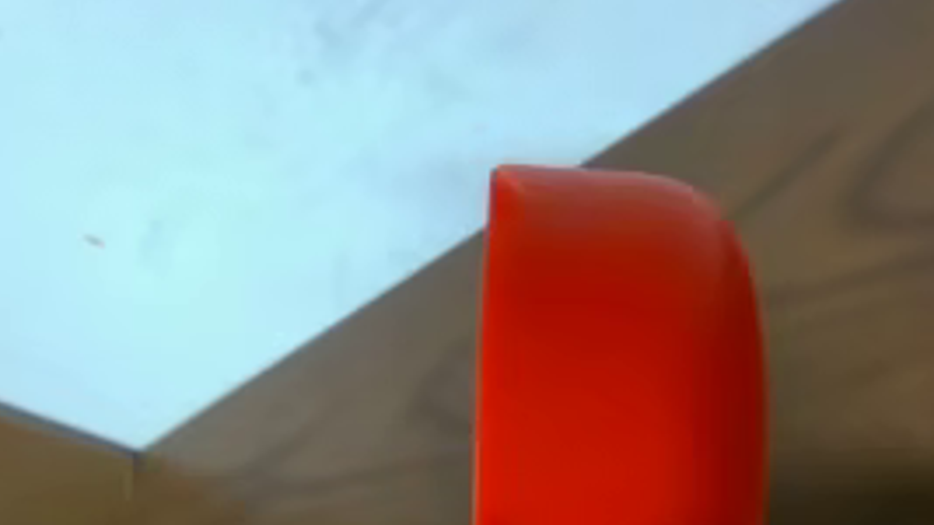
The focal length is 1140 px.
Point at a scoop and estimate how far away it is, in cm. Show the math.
Location: (620, 355)
Opposite edges: (478, 456), (765, 467)
Size in pixels = √((765 − 478)² + (467 − 456)²) = 287 px
Real size ≈ 2.7 cm
Distance = focal length × real size / size in pixels = 1140 × 2.7 / 287 = 10.7 cm
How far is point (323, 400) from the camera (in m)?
0.761
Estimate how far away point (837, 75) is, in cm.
44.9
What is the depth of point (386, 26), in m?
0.505
